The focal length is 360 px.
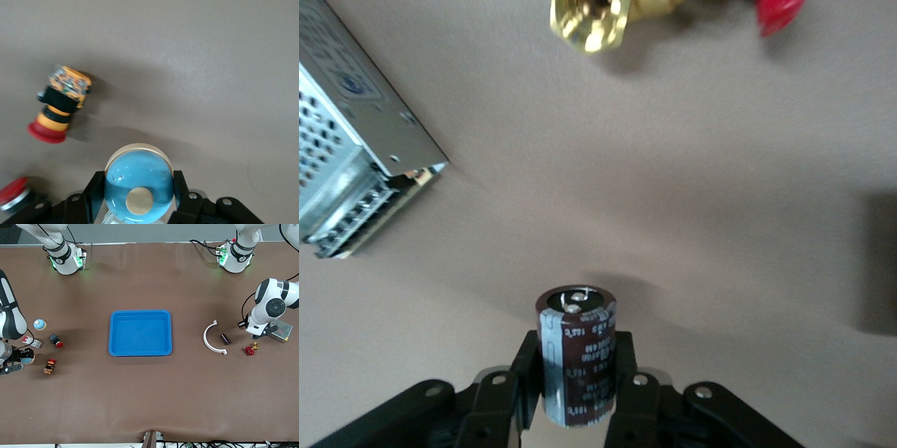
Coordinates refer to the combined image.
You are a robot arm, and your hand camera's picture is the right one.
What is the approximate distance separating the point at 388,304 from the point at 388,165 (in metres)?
0.111

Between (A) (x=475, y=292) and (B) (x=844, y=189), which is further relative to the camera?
(A) (x=475, y=292)

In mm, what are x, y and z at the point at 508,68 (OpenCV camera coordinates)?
(-40, -69, 155)

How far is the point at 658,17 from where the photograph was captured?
13.6cm

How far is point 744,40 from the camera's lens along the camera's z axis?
0.132 m

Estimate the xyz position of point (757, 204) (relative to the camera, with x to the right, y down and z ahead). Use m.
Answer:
(0.065, -0.010, 0.150)

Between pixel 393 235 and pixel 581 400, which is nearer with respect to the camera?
pixel 581 400

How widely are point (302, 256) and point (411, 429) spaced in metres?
0.183

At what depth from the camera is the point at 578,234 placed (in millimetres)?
173

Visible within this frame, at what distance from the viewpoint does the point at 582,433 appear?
0.217 metres

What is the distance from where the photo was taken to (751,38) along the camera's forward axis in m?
0.131

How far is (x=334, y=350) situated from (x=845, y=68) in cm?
32.3

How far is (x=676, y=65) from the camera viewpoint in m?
0.140

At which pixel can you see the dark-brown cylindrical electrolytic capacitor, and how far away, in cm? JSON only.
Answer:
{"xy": [576, 356], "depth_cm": 12.7}

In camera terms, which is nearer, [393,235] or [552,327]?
[552,327]

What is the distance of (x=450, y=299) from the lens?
0.205m

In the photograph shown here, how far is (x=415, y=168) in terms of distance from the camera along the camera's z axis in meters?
0.157
